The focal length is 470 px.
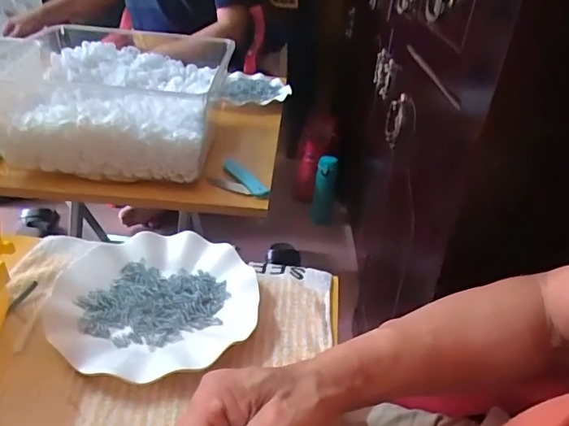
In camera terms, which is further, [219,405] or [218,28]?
[218,28]

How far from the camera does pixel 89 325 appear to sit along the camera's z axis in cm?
40.7

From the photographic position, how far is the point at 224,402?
10.79 inches

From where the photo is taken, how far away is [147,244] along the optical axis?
495 millimetres

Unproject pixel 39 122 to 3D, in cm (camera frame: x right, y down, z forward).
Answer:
(-30.4, -11.2, 58.1)

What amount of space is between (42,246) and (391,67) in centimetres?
83.2

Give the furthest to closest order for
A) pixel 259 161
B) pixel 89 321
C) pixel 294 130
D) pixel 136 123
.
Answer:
pixel 294 130, pixel 259 161, pixel 136 123, pixel 89 321

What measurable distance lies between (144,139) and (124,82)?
0.22 m

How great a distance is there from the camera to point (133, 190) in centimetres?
62.6

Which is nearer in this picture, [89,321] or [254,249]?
[89,321]

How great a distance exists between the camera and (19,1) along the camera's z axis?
182.6cm

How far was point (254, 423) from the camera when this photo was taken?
0.27 metres

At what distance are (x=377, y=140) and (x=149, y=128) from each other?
2.844ft

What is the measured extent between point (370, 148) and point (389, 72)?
31.8 cm

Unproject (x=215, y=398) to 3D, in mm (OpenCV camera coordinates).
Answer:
(-41, 109, 276)

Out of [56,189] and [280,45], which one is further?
[280,45]

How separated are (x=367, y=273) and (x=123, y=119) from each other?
0.80m

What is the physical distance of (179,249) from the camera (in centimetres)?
50.1

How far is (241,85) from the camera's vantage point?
996 millimetres

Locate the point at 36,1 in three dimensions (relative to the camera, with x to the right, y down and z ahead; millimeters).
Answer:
(-974, -830, 1837)

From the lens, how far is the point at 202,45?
0.86m

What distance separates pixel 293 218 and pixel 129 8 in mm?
804

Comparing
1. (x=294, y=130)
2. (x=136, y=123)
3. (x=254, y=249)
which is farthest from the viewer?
(x=294, y=130)
